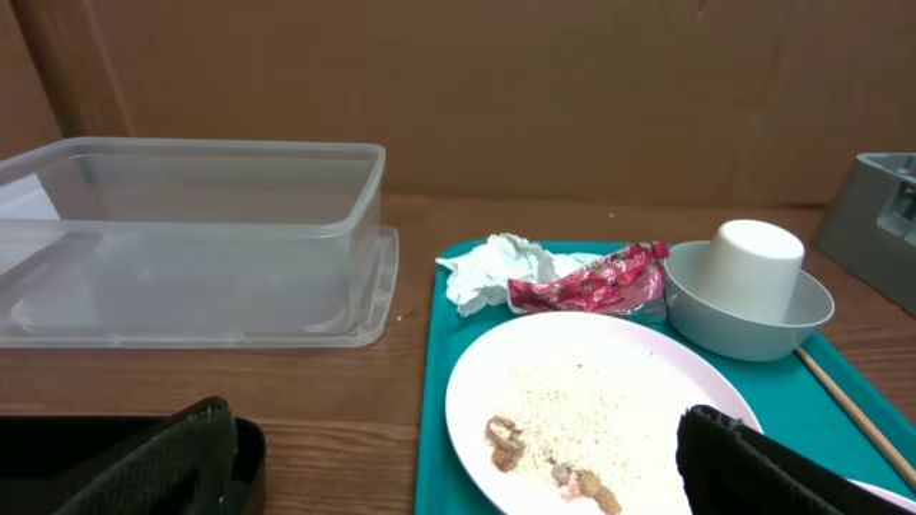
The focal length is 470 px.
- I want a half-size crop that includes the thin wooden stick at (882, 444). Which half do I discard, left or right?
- Left
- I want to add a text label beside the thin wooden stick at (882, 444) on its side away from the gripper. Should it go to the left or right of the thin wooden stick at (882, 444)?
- Right
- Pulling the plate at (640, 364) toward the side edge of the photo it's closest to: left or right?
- Right
